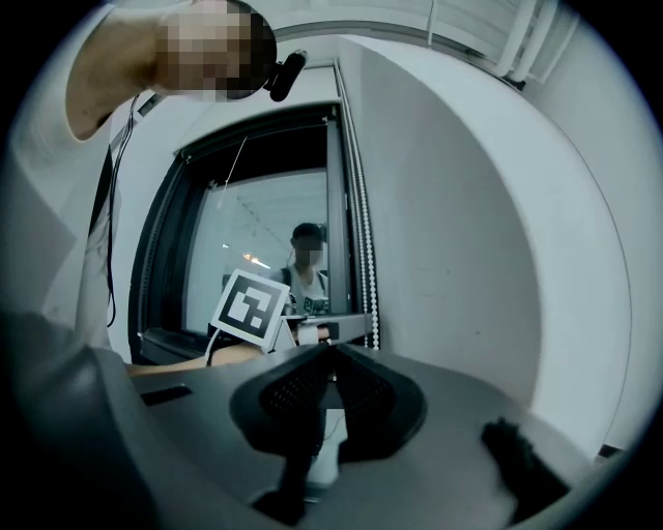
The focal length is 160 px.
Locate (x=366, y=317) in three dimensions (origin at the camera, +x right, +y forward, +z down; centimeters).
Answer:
(4.5, 20.2, 7.2)

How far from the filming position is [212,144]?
0.442 m

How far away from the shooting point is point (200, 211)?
561mm

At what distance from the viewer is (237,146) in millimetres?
460

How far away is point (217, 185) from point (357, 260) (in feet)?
2.489

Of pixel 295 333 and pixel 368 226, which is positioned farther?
pixel 368 226

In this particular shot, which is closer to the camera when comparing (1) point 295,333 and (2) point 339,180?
(1) point 295,333

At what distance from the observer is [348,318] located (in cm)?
18.3

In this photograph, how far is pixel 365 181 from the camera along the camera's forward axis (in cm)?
31.4

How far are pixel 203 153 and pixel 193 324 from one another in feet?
2.331

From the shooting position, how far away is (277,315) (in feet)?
0.438

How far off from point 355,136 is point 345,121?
100 millimetres

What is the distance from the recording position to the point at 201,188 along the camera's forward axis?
55.2 centimetres

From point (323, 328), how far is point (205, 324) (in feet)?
2.091

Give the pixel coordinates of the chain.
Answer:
[368, 260]

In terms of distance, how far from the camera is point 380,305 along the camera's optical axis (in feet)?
0.831

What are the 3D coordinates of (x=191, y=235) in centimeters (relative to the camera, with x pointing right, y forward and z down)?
(-60.1, 52.6, -12.1)

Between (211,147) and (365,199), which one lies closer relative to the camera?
(365,199)
